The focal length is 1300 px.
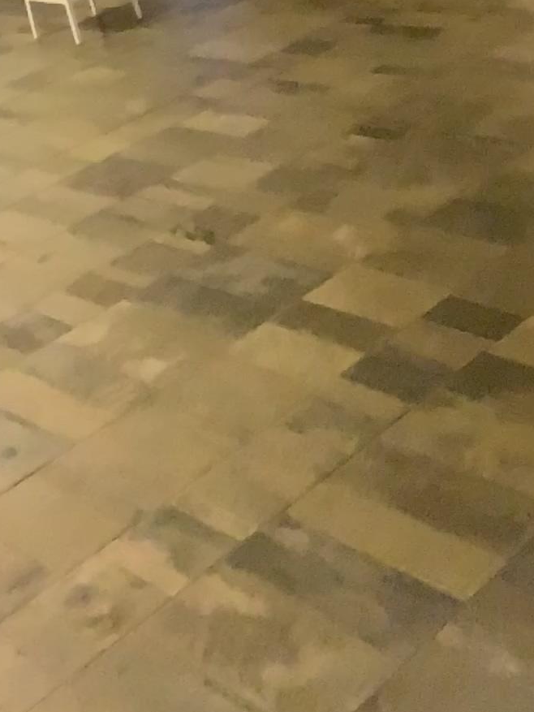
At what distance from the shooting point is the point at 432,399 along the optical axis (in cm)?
359

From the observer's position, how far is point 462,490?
10.5 ft

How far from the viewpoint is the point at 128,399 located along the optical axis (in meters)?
3.95

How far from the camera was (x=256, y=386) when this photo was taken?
3.86 meters

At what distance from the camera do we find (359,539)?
314 centimetres

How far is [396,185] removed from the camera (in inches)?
189

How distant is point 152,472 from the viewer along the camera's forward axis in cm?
359

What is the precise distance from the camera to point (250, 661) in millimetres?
2880

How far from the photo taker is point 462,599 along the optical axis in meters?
2.88
